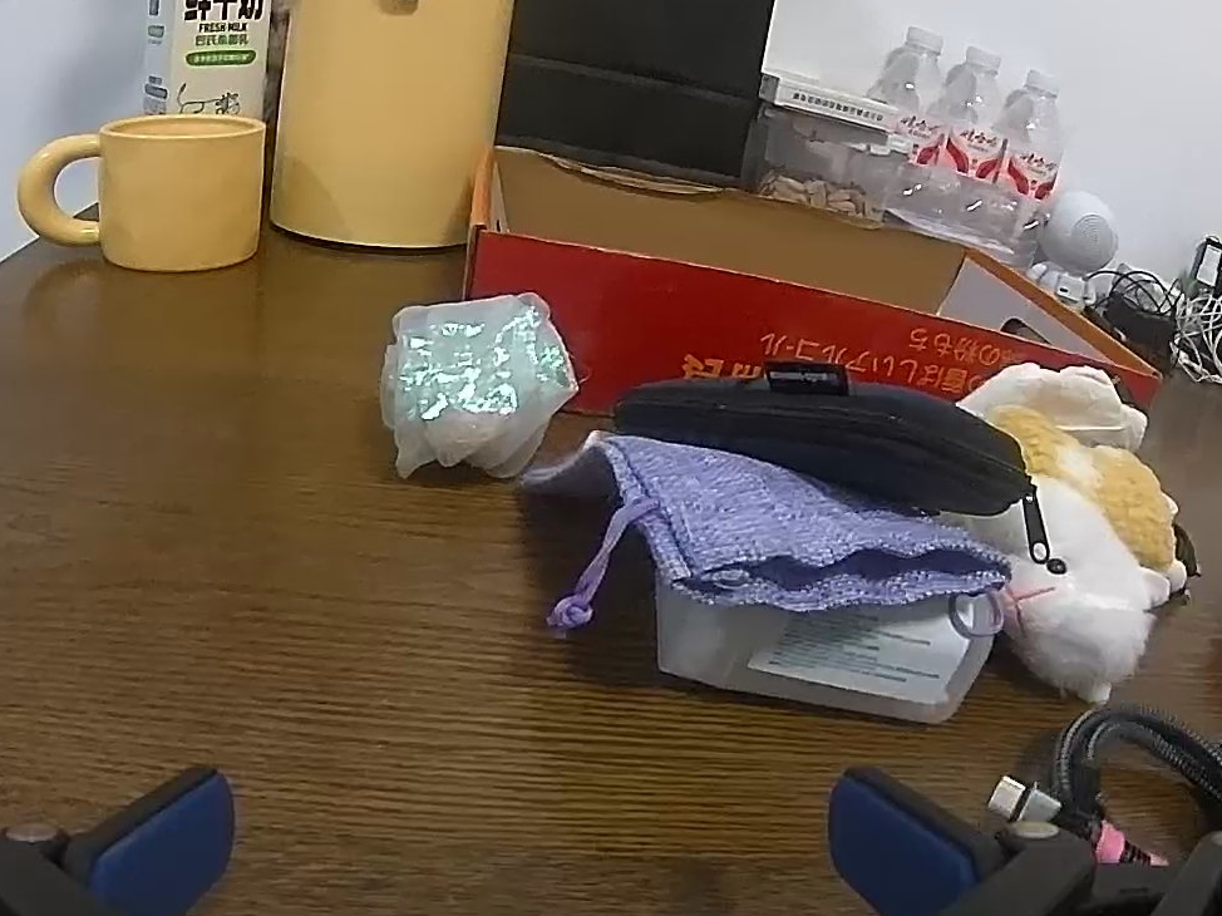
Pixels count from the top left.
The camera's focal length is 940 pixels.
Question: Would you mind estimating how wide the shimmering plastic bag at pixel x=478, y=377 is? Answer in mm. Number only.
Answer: 61

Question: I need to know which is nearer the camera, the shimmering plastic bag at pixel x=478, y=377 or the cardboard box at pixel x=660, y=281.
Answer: shimmering plastic bag

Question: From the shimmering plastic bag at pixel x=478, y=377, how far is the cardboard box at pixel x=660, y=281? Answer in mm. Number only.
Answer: 98

